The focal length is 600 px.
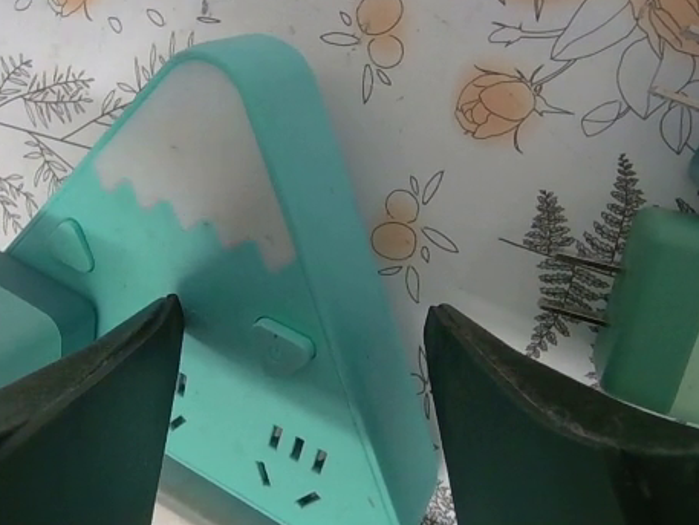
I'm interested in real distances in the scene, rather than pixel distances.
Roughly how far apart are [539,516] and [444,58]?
0.374 feet

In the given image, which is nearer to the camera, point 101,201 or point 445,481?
point 101,201

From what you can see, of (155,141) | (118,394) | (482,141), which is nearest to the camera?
(118,394)

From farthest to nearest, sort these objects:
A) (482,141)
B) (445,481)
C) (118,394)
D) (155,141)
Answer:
(445,481) → (482,141) → (155,141) → (118,394)

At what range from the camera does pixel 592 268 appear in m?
0.154

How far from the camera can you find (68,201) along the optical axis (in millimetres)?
150

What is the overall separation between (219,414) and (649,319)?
4.11 inches

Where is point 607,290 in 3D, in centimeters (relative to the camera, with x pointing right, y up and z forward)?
(6.4, -0.7, 15.4)

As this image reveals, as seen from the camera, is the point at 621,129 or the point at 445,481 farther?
the point at 445,481

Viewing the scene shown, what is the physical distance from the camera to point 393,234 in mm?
169

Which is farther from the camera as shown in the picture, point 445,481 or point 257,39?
point 445,481

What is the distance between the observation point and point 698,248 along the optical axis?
0.122m

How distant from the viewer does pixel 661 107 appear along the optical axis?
14.2 centimetres

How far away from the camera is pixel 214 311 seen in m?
0.145

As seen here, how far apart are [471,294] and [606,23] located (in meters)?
0.074

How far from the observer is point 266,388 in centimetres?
14.7

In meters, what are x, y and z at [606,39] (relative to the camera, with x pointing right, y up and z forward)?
(0.060, 0.053, 0.142)

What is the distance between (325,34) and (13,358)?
115mm

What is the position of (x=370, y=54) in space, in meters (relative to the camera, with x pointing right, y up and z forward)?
(0.006, 0.056, 0.160)

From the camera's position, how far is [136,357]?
0.359 feet

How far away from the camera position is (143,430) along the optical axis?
0.372ft

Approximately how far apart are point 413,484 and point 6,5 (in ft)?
0.664

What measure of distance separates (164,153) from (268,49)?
3.3cm
